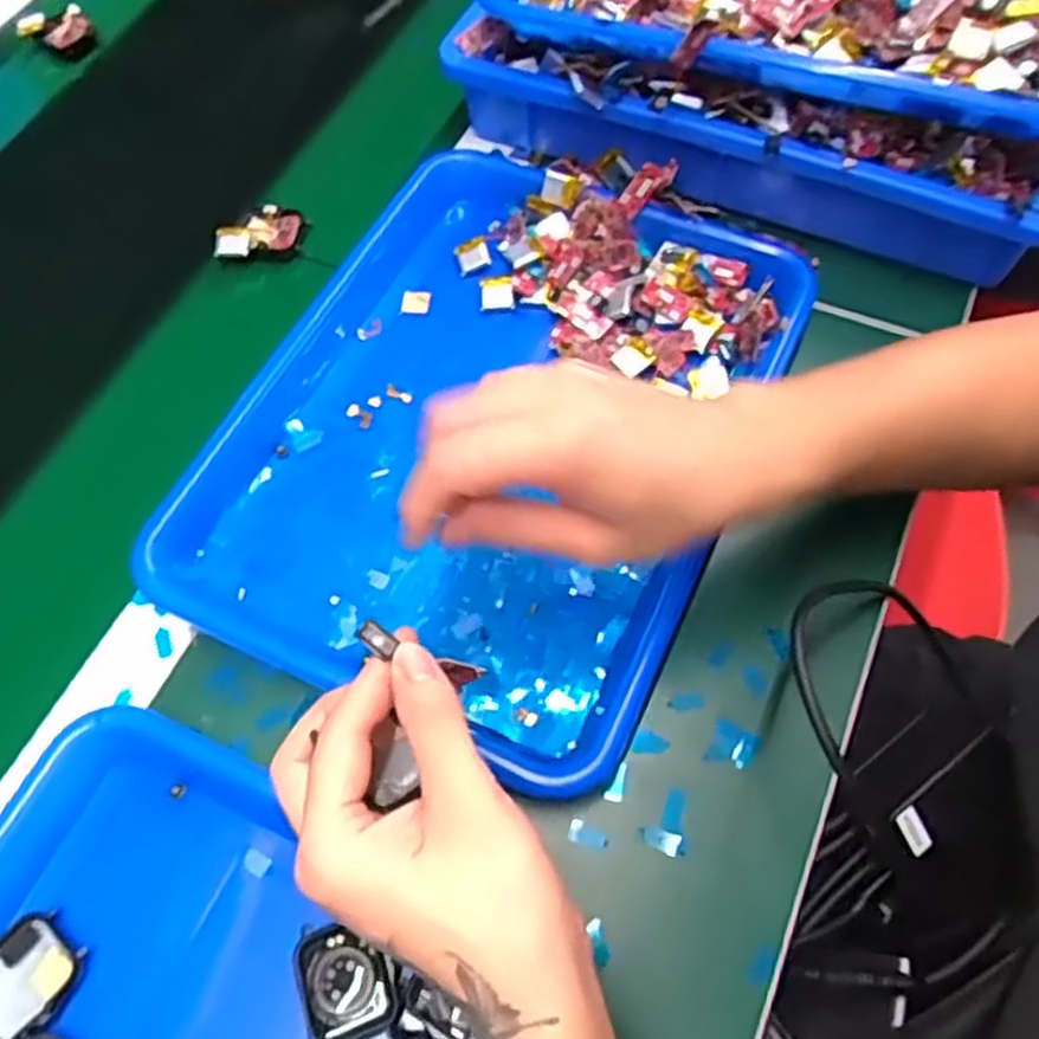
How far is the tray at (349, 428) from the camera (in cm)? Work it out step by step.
Edge pixels: (785, 247), (514, 793)
Actual span ≈ 33.0 cm
Span in pixels = √((785 − 514)² + (793 − 247)²) = 610 px
Focal length ≈ 850 px
Distance from the camera = focal length × actual span / span in pixels = 850 × 33.0 / 610 = 46.0 cm
